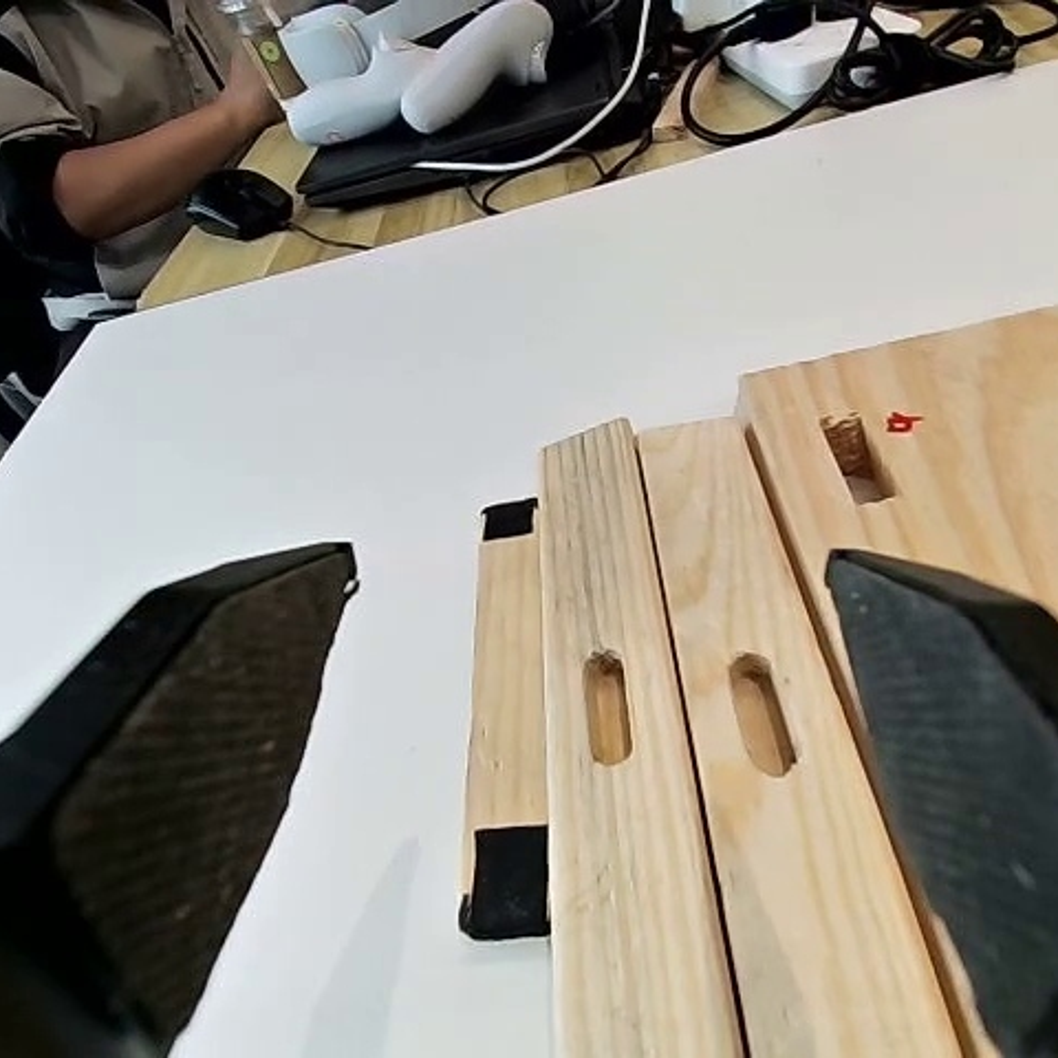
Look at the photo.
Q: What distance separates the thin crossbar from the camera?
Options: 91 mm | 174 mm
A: 174 mm
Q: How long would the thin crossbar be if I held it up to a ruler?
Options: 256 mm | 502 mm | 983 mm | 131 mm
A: 131 mm
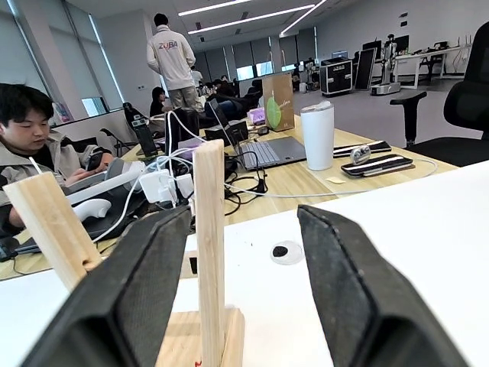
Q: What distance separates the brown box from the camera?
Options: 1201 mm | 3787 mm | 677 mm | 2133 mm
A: 1201 mm
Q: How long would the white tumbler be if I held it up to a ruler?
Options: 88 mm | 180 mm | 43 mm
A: 180 mm
